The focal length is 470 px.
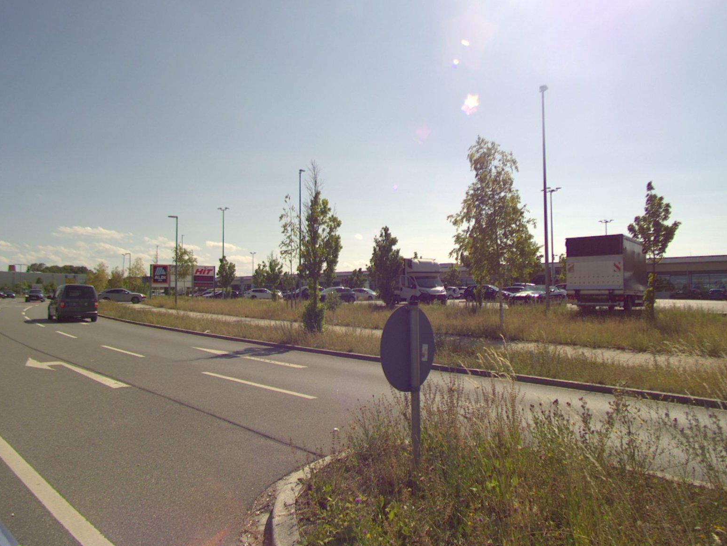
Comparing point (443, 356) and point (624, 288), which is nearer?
point (443, 356)

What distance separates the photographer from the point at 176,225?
36.7 metres

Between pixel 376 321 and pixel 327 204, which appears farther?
pixel 376 321

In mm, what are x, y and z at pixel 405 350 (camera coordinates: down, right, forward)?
(1977, 1116, 12423)

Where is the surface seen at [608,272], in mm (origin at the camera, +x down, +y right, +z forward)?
(-13, 10458, 20467)

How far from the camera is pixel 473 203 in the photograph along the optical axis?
58.8 ft

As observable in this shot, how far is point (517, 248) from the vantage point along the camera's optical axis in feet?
56.1

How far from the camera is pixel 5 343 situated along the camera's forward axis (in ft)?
43.0

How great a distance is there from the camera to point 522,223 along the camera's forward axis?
1742cm

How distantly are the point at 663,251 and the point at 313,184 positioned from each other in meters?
13.9

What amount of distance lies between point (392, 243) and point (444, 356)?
716 inches

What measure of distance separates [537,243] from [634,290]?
7655 millimetres

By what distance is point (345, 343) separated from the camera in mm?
13175

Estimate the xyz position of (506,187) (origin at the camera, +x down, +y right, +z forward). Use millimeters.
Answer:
(-3117, 5377, 17942)

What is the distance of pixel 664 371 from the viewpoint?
8.18 m

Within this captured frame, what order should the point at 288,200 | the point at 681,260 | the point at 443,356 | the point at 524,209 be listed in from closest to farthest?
the point at 443,356 < the point at 524,209 < the point at 288,200 < the point at 681,260

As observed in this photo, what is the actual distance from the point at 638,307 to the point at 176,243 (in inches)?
1226

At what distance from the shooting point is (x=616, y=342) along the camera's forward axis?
12.9 metres

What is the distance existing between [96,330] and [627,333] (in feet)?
62.3

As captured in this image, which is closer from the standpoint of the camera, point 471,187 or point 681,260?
point 471,187

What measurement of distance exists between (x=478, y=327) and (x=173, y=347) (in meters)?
10.8

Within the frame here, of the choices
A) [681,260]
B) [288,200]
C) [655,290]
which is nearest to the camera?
[655,290]

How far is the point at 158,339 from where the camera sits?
50.2 ft
